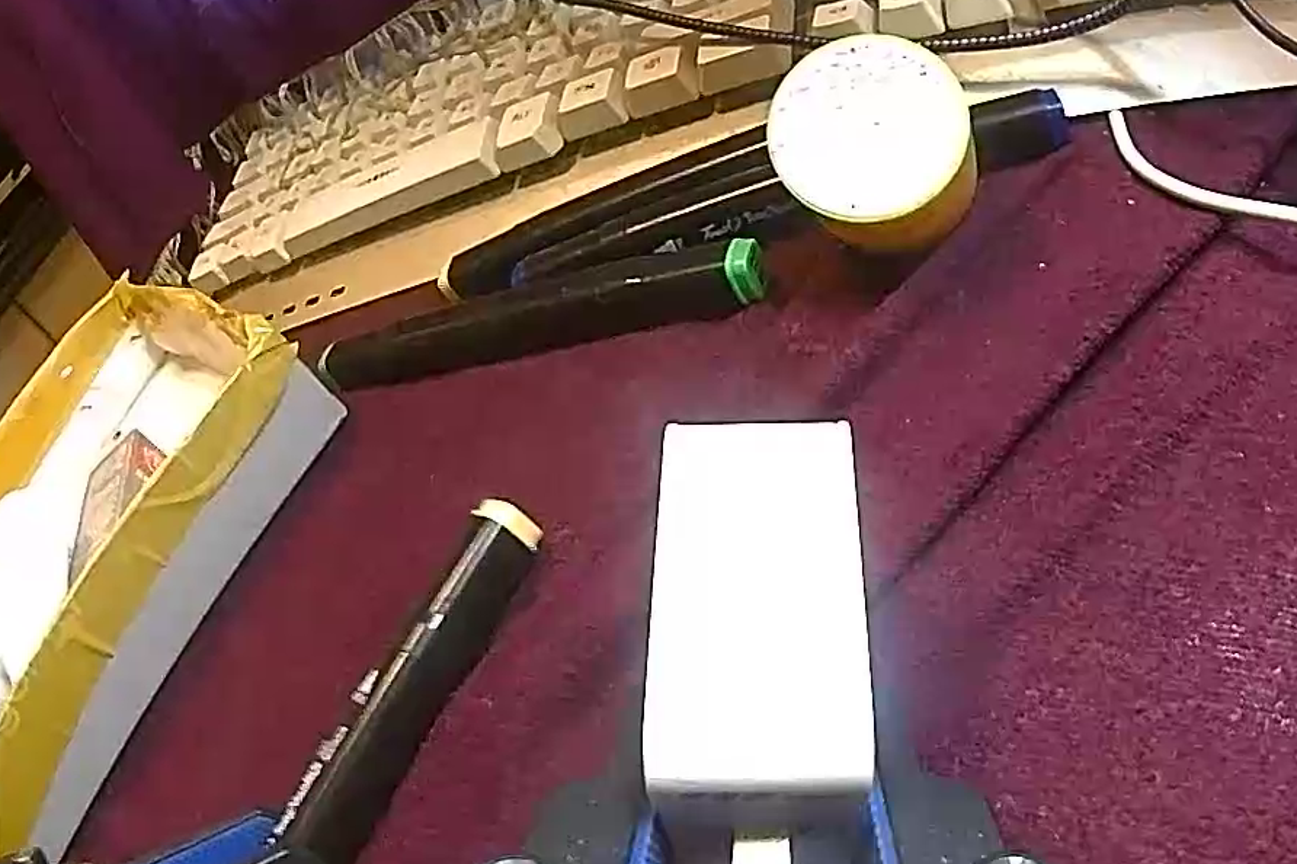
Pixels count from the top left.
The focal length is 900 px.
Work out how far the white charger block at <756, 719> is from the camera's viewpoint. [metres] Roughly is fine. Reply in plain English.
The distance from the camera to the white charger block at <756, 719> is 0.09m.
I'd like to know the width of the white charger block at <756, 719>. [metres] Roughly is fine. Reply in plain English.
To grasp the white charger block at <756, 719>, the gripper must open about 0.02m.
